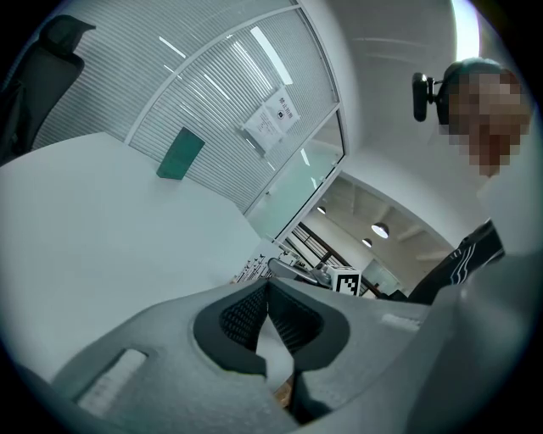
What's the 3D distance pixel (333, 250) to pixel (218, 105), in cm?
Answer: 223.0 cm
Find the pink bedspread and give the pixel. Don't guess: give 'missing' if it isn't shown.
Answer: missing
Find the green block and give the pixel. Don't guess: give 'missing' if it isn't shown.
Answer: (180, 153)
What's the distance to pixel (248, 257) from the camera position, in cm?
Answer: 51.2 cm
